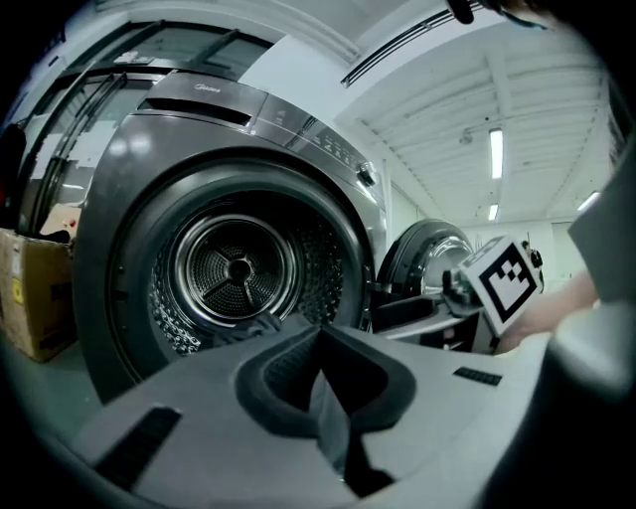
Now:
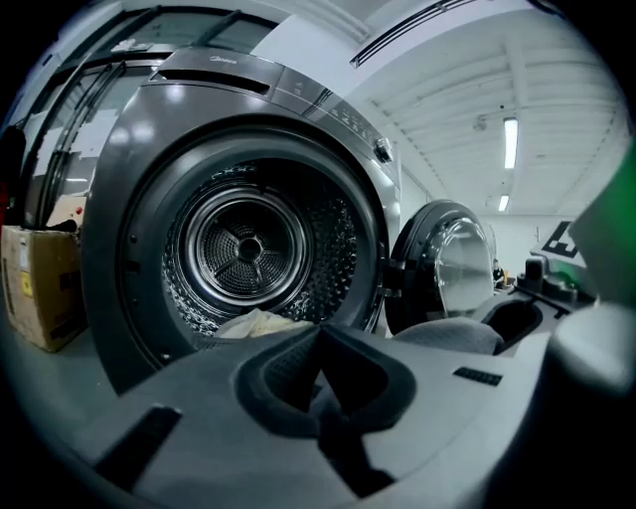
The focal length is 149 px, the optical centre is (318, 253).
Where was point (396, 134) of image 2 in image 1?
[384, 152]
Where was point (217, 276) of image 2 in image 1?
[206, 297]
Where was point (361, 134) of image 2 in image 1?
[344, 160]
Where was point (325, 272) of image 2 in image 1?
[315, 294]
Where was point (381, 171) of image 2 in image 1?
[364, 196]
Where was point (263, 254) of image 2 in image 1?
[253, 274]
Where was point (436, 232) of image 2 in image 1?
[422, 252]
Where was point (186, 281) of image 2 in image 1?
[175, 302]
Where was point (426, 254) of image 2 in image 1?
[413, 273]
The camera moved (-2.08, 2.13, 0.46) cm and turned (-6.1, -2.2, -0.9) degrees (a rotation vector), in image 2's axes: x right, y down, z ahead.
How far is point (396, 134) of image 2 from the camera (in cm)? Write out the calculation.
In image 1: (384, 152)
Lens distortion: too large to triangulate
Estimated depth ≈ 188.1 cm
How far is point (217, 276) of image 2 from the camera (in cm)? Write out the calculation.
In image 1: (206, 297)
Lens distortion: too large to triangulate
Estimated depth ≈ 54.0 cm
